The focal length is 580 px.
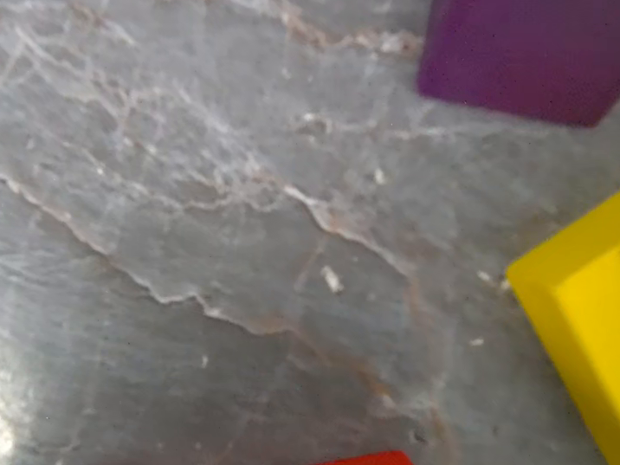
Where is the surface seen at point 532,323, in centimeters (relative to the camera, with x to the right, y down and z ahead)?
(3.4, 1.4, 9.9)

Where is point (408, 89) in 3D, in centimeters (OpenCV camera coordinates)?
(1.4, -2.0, 9.3)

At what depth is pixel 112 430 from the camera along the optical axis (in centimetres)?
9.1

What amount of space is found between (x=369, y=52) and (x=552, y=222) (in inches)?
1.51

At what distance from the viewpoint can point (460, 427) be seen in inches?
3.97

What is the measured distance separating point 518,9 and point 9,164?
7.4cm

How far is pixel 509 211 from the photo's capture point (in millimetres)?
98

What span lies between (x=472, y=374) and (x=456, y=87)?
0.140 feet

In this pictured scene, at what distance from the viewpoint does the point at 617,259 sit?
0.085 metres

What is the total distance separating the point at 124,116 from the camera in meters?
0.086

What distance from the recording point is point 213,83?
0.088m

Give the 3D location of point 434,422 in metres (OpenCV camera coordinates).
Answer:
(0.020, 0.030, 0.100)

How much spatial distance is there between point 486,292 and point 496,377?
0.53 inches

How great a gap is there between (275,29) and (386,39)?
0.055ft

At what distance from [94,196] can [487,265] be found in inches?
2.47

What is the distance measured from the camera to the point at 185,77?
0.284 feet

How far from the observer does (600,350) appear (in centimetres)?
8.6

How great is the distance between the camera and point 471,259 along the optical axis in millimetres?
98
